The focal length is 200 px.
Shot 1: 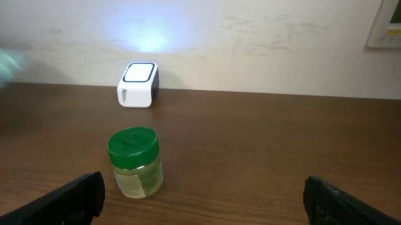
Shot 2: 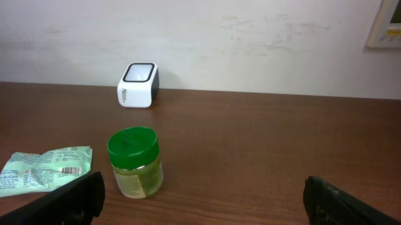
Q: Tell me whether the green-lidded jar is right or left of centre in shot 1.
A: Left
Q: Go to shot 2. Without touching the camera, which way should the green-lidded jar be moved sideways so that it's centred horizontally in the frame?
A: Right
